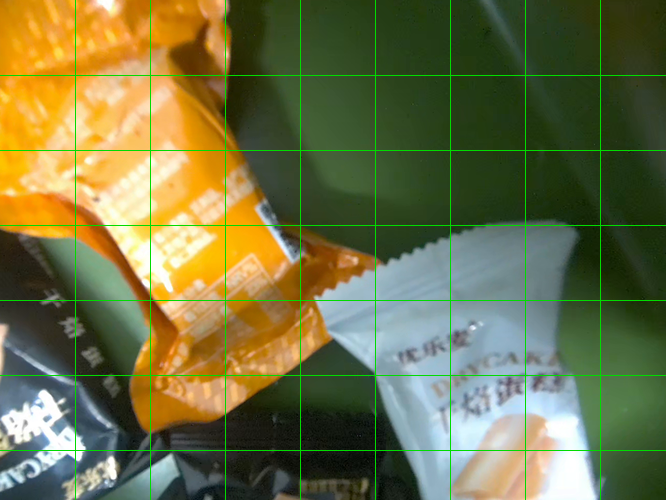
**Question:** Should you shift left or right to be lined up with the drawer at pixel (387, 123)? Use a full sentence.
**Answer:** Compared with the jaws, the drawer at pixel (387, 123) is off to the right.

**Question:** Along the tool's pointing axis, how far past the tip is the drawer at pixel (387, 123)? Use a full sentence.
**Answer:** Ignoring sideways offset, the drawer at pixel (387, 123) is ahead of the fingertips along the approach axis by 3.3 centimetres.

